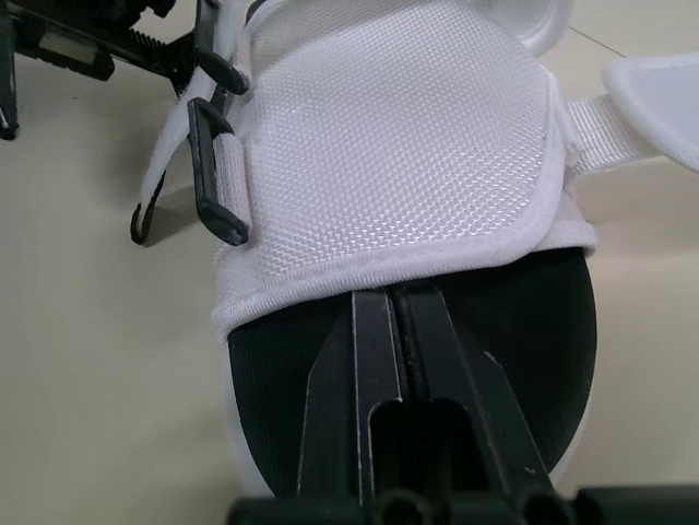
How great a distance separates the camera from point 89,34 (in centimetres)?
15.4

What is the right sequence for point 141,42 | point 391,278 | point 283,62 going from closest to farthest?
point 391,278 < point 283,62 < point 141,42

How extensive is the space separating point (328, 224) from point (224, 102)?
59mm

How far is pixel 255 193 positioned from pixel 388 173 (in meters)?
0.033

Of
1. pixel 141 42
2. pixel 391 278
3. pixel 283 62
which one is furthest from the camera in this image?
pixel 141 42

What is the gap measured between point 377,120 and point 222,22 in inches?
2.43

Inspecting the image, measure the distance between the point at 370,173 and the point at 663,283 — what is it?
0.099m

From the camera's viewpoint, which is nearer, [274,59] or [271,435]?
[271,435]

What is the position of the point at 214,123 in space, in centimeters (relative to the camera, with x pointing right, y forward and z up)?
(-3.4, 10.4, 3.5)

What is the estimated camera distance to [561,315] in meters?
0.101

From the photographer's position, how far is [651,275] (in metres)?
0.129

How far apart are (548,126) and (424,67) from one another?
0.034m

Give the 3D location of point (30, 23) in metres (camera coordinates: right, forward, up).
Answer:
(-0.112, 0.146, 0.083)

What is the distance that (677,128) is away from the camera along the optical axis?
0.096 meters

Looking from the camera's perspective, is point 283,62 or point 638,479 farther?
point 283,62

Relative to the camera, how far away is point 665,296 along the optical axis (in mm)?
123

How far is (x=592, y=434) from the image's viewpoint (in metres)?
0.096

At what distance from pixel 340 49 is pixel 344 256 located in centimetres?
6.1

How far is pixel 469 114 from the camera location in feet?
0.323

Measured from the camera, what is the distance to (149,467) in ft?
0.306

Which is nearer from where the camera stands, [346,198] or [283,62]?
[346,198]

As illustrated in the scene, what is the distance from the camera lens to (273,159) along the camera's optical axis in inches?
4.12

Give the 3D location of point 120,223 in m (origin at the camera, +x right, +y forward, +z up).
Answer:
(-0.079, 0.144, 0.014)
